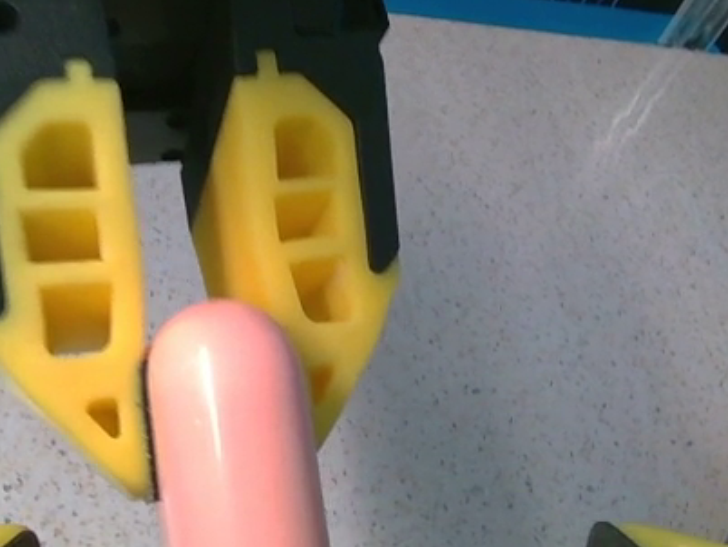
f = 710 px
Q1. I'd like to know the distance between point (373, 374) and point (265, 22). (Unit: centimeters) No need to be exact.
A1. 32 centimeters

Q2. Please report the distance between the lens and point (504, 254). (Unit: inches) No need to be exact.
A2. 20 inches

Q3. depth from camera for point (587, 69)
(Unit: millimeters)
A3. 701 millimeters

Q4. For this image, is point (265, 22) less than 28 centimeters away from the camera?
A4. Yes

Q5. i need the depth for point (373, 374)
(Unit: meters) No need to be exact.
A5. 0.43 meters

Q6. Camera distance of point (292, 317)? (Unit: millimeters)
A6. 116 millimeters

